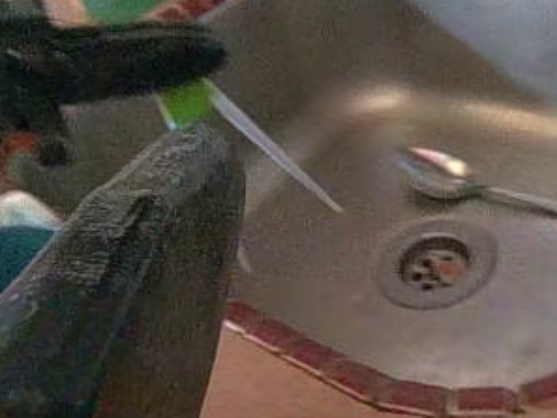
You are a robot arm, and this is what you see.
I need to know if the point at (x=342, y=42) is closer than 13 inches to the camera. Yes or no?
No
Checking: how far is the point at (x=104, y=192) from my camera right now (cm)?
8 centimetres
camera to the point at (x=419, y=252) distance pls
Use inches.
21 inches
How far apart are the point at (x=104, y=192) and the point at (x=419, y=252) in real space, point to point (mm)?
458 millimetres
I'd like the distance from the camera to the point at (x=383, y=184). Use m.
0.59 metres
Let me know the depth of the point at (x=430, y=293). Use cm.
50 centimetres
